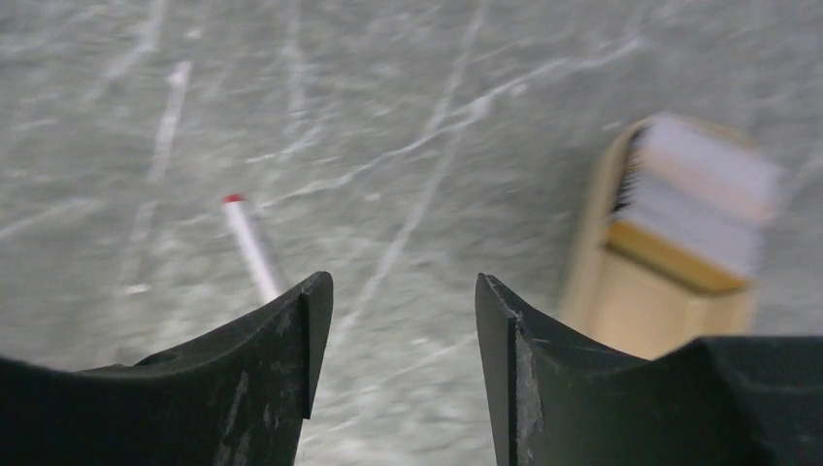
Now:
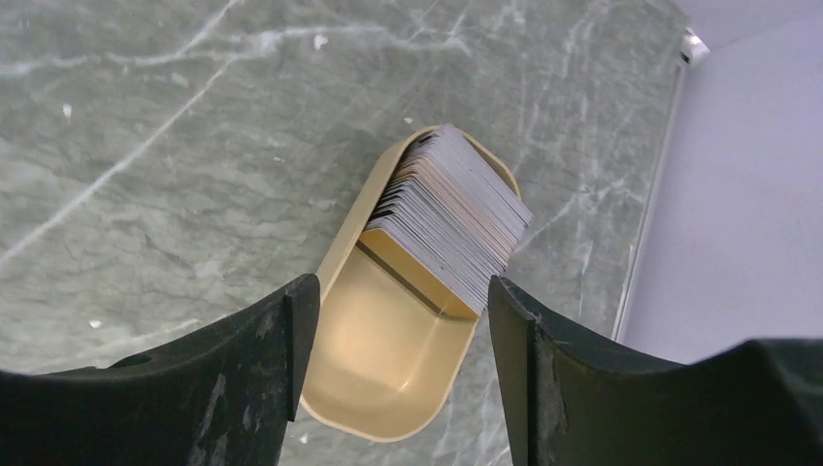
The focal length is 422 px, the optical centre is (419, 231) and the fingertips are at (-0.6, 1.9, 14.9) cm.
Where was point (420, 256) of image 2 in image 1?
[669, 235]
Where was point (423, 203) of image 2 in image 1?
[661, 186]
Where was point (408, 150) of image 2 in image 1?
[629, 146]
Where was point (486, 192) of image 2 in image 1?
[720, 163]
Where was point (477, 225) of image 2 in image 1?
[722, 194]
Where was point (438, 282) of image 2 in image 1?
[695, 259]
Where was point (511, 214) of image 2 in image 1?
[756, 176]
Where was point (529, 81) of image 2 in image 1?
[723, 47]
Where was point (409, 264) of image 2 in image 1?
[658, 246]
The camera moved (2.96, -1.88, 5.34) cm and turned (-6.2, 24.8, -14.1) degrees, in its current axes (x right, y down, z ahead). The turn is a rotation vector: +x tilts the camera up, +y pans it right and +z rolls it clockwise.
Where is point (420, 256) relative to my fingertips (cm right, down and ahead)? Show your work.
Match in image 1: (669, 235)
Lens distortion: small
With the camera's turn undone = (669, 235) rotated by (6.2, -24.8, 14.1) degrees = (462, 223)
Parallax in x = 462 - 420 = 42 px
Pixels from centre = 462 - 419 = 43 px
Depth = (focal length * move right - pixels from centre * move ahead) / parallax = (422 * 2.96 - 43 * 5.34) / 42 = (1249.12 - 229.62) / 42 = 1019.5 / 42 = 24.3 cm
Right of the camera = (x - centre x) * depth / focal length = (420 - 419) * 24.3 / 422 = 0.1 cm
Down from the camera = (y - centre y) * depth / focal length = (256 - 231) * 24.3 / 422 = 1.4 cm
Offset = (right, down, depth) - fingertips = (0.1, 1.4, 24.3) - (-0.6, 1.9, 14.9) = (0.7, -0.5, 9.4) cm
If I closed now, would that point be between the fingertips? no
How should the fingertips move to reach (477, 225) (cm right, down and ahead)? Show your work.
Match in image 1: (722, 194)
Lens distortion: small, but the point shifts too little to triangulate reliably
Depth by eye ~ 25.5 cm
Right of the camera = (x - centre x) * depth / focal length = (477 - 419) * 25.5 / 422 = 3.5 cm
Down from the camera = (y - centre y) * depth / focal length = (225 - 231) * 25.5 / 422 = -0.4 cm
Offset = (right, down, depth) - fingertips = (3.5, -0.4, 25.5) - (-0.6, 1.9, 14.9) = (4.1, -2.3, 10.6) cm
If I closed now, would that point be between the fingertips? no
